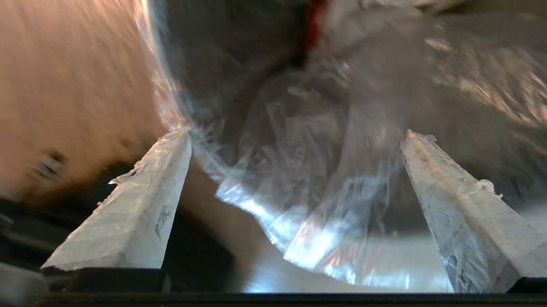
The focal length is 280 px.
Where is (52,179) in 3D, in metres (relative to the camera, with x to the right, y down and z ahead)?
(-0.425, 0.048, 0.521)

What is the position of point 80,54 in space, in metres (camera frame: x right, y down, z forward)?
(-0.306, -0.156, 0.429)

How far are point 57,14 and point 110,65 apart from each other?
0.310ft

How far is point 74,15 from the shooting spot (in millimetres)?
402

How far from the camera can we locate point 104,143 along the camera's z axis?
49.6 cm

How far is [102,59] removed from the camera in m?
0.431

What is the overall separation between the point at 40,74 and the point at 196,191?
0.324 m

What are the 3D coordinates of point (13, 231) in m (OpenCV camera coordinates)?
(-0.350, 0.104, 0.365)

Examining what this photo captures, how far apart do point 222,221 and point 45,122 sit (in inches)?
14.48

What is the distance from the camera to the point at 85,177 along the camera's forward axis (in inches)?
20.62

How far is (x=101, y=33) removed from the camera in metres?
0.411

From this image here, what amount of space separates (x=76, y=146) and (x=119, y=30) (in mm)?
235

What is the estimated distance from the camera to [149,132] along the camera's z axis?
1.576 ft

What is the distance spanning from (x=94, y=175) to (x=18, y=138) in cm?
15.3

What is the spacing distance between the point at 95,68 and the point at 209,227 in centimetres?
35.6

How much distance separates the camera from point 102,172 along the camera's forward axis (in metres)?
0.514

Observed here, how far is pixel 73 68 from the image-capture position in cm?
44.1

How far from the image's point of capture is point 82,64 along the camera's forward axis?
0.436 meters
